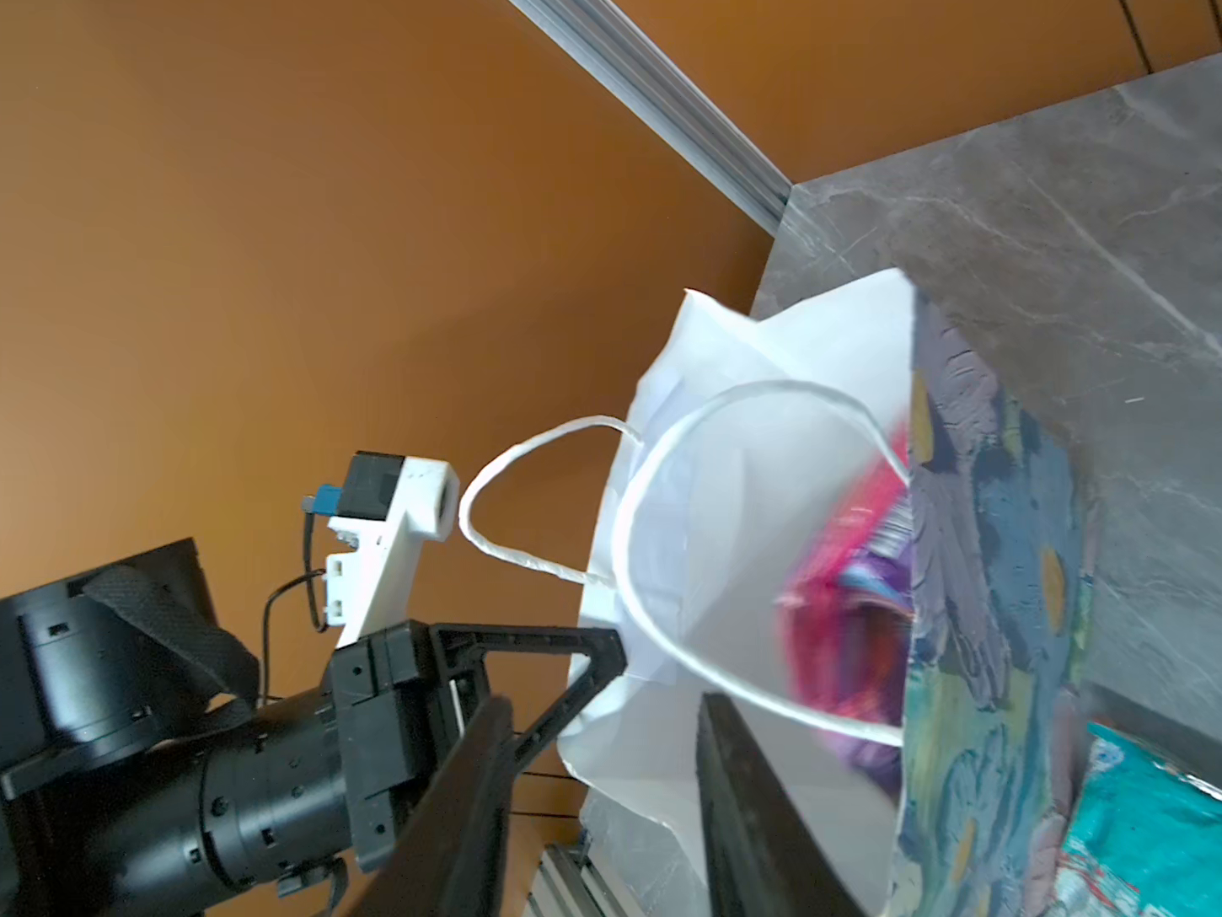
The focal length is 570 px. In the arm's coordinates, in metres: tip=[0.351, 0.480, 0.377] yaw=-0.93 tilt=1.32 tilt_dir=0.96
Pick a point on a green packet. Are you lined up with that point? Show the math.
Green packet: at (1170, 851)
Where the gripper would land if lowered vertically: (1180, 855)
Offset right in the picture ≈ -0.003 m
Offset up in the picture ≈ 0.002 m
Picture right, in the arm's axes = (cos(yaw), sin(yaw)) = (cos(-0.93), sin(-0.93)) = (0.598, -0.802)
Picture up, in the arm's axes = (-sin(yaw), cos(yaw)) = (0.802, 0.598)
Move = offset right * picture right + offset up * picture up = -0.003 * (0.598, -0.802) + 0.002 * (0.802, 0.598) = (0.000, 0.004) m
New position = tip + move = (0.351, 0.480) + (0.000, 0.004) = (0.351, 0.484) m
Distance to move = sqrt(0.000^2 + 0.004^2) = 0.004 m
Lined up (within 0.02 m)? 0.004 < 0.02, so yes
